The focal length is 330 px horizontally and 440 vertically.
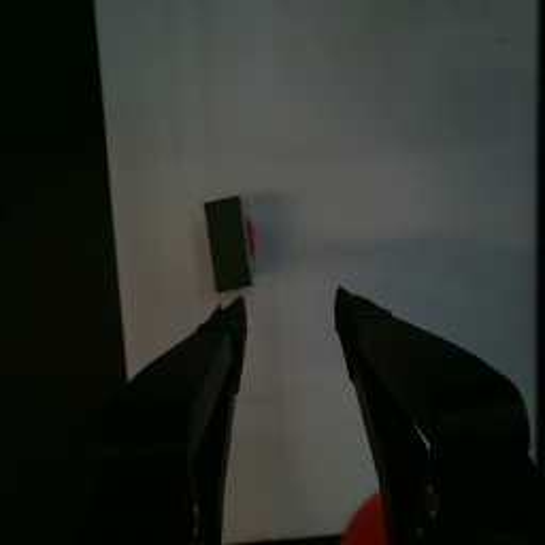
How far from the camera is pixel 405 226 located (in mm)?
215

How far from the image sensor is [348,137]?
0.210m

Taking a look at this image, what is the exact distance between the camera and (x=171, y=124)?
21.1 cm

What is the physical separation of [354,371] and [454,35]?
17.9 centimetres

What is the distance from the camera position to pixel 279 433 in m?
0.230

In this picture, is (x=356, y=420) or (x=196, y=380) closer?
(x=196, y=380)

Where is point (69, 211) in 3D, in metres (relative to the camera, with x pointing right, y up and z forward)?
(-0.136, 0.031, 0.219)

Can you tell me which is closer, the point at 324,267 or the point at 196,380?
the point at 196,380

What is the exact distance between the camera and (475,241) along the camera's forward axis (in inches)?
8.60

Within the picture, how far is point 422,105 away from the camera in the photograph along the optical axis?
208mm

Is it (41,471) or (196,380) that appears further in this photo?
(41,471)

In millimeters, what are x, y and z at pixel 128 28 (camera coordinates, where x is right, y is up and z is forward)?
(-91, 115, 206)

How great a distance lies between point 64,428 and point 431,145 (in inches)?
11.34

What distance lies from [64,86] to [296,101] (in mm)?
149

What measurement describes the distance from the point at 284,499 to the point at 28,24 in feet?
0.957

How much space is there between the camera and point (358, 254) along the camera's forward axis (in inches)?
8.55

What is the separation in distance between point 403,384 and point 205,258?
155 millimetres

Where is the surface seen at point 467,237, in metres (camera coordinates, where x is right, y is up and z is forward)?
(0.127, 0.018, 0.218)

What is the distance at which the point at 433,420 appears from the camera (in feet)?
0.250

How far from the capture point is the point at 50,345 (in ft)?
0.745

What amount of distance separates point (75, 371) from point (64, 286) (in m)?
0.045
